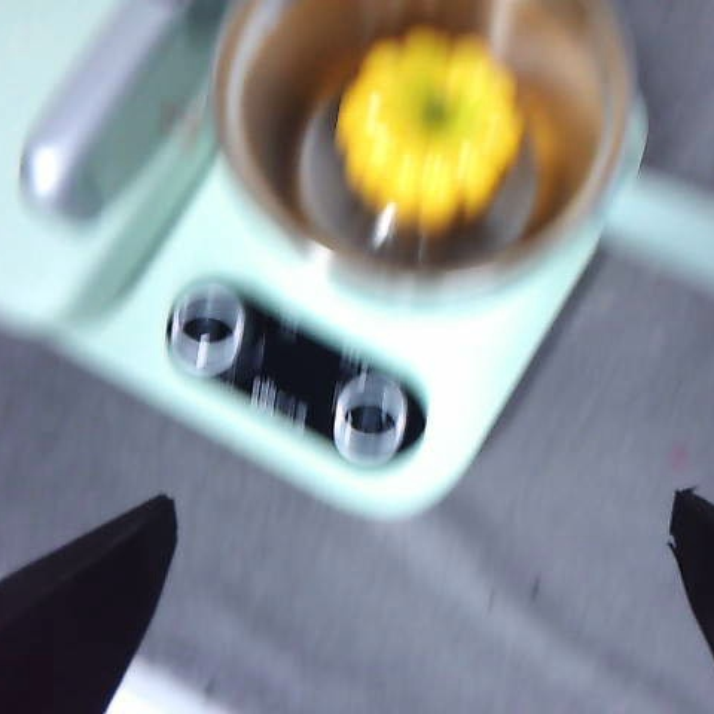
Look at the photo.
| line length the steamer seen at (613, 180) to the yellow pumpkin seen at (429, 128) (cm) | 8 |
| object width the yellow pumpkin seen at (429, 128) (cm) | 7 |
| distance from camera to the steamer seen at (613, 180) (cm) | 25 |
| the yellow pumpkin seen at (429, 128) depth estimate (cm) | 28 |
